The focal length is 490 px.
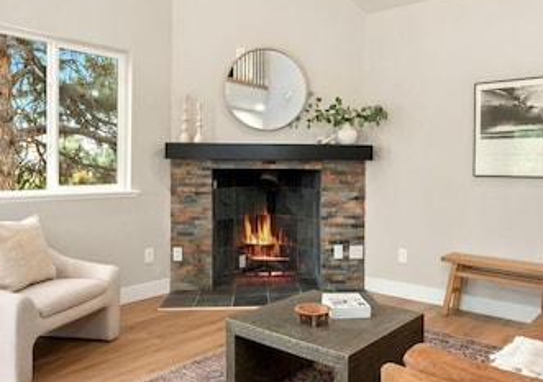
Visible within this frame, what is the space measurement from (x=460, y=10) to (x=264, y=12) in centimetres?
170

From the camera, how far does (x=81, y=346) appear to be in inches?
121

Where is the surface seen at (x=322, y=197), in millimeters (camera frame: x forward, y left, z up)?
(4501, -476, -58)

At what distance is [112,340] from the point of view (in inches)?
123

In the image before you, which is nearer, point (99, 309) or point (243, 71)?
point (99, 309)

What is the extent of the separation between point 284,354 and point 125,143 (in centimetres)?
230

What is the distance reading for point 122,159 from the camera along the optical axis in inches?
159

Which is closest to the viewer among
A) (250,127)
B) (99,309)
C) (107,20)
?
(99,309)

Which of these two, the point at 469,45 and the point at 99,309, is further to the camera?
the point at 469,45

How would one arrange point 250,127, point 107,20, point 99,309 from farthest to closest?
point 250,127
point 107,20
point 99,309

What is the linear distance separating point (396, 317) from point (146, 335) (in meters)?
1.73

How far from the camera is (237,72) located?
4.43 metres

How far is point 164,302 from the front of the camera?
3985 millimetres

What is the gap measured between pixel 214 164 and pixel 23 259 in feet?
6.02

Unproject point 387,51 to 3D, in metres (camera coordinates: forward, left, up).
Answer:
(4.46, -1.08, 1.28)

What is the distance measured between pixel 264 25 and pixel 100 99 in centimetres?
162

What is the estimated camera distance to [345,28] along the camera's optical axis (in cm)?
461

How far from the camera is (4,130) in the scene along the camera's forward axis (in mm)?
3410

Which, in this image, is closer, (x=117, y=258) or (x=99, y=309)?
(x=99, y=309)

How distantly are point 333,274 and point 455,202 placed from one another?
127 centimetres

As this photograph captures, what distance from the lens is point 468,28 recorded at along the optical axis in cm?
392

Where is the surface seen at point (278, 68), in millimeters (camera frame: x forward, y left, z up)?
(4525, -67, 1142)

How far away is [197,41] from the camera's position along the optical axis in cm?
432
